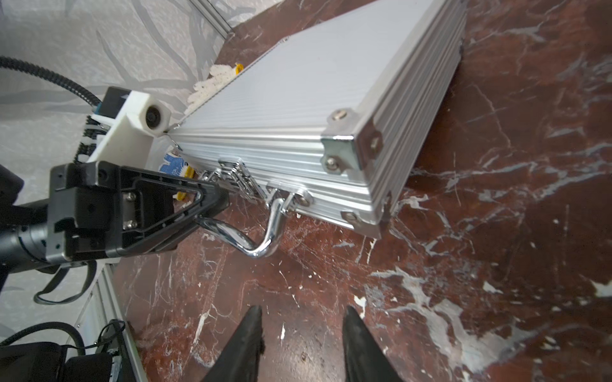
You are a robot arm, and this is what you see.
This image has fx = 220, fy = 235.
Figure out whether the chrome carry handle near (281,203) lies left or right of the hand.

left

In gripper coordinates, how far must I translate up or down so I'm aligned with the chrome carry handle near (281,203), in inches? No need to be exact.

up 1 inch

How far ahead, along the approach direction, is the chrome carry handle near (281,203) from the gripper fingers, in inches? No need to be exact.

2 inches

